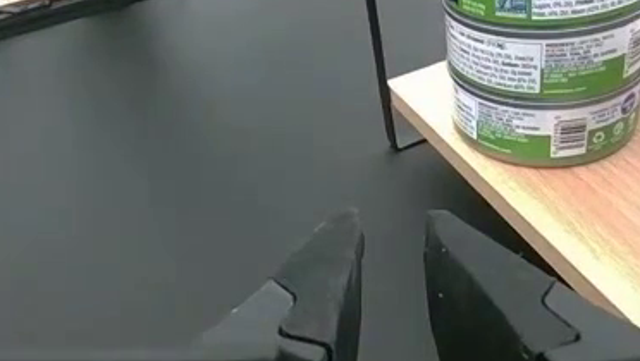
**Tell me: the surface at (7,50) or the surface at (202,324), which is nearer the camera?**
the surface at (202,324)

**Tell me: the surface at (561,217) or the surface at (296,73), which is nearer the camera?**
the surface at (561,217)

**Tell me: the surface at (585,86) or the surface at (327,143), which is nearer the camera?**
the surface at (585,86)

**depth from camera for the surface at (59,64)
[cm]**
about 53.6 cm

